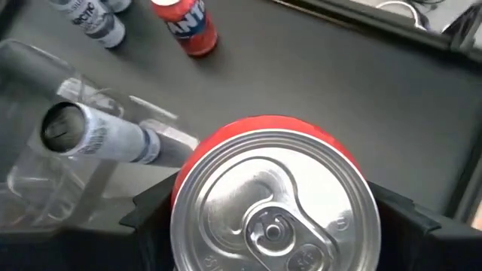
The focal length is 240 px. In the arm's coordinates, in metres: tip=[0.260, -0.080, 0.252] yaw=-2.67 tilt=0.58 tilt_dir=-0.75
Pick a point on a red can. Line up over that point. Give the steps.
Red can: pixel (273, 197)
Going straight down, the gripper lands at: (265, 178)
Error right in the picture ≈ 0.007 m
Error up in the picture ≈ -0.006 m
Picture right, in the arm's axes = (cos(yaw), sin(yaw)) = (cos(-2.67), sin(-2.67)) = (-0.891, -0.454)
Picture up, in the arm's axes = (-sin(yaw), cos(yaw)) = (0.454, -0.891)
Move = error right × picture right + error up × picture up = 0.007 × (-0.891, -0.454) + (-0.006) × (0.454, -0.891) = (-0.009, 0.002) m
New position = tip + move = (0.260, -0.080) + (-0.009, 0.002) = (0.251, -0.078) m
Length of the move = √((-0.009)² + 0.002²) = 0.009 m
Lined up already (within 0.02 m)? 0.009 < 0.02, so yes
